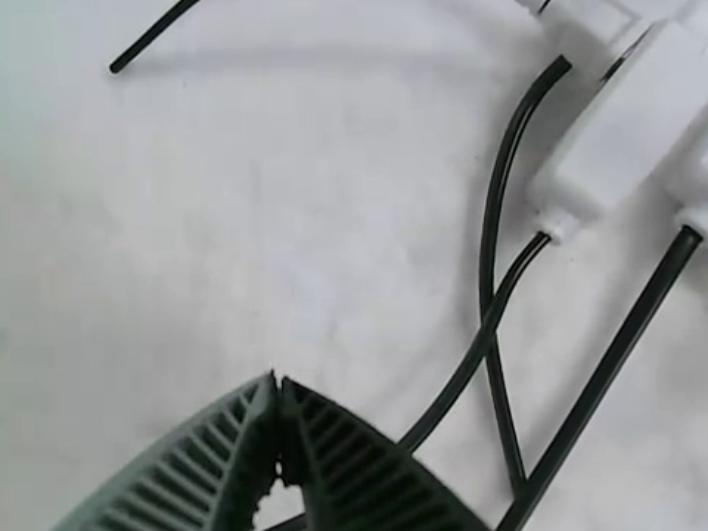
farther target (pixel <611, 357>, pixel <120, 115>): pixel <120, 115>
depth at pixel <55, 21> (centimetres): 18
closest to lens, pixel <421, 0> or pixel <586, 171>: pixel <586, 171>
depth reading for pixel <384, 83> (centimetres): 17
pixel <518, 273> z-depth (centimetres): 15
